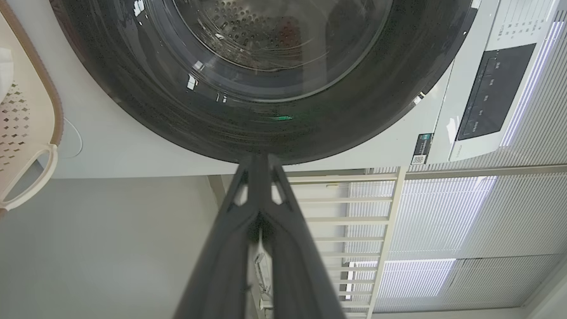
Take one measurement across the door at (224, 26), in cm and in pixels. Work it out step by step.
True size ≈ 47.3 cm
Edges: (61, 26), (462, 26)
Size in the image = 462 − 61 = 401 px
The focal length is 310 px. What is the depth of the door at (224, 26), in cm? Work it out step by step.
Distance from the camera = focal length × true size / size in the image = 310 × 47.3 / 401 = 36.6 cm
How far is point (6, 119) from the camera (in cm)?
46.0
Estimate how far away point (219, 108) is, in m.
0.447
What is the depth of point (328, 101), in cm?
43.5
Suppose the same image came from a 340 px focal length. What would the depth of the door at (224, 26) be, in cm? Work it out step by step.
Distance from the camera = focal length × true size / size in the image = 340 × 47.3 / 401 = 40.1 cm
